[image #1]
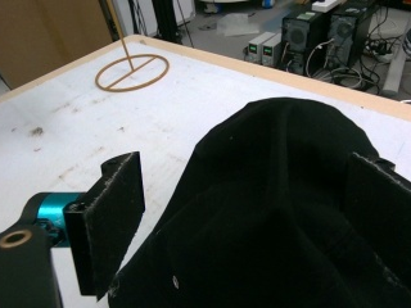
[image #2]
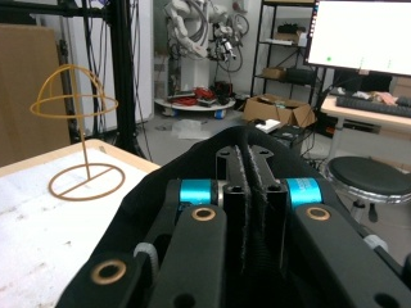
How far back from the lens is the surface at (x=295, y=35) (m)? 2.963 m
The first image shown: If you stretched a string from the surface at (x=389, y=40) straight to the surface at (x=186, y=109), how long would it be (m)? 1.945 m
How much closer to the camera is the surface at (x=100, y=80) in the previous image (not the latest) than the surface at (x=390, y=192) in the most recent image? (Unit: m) 0.368 m
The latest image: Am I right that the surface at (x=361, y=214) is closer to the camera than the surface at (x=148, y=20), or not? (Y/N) Y
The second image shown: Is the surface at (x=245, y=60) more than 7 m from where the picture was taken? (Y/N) N
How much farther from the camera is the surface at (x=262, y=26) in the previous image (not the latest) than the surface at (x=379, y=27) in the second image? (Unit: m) 1.007 m
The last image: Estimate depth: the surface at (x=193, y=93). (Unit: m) 3.235 m
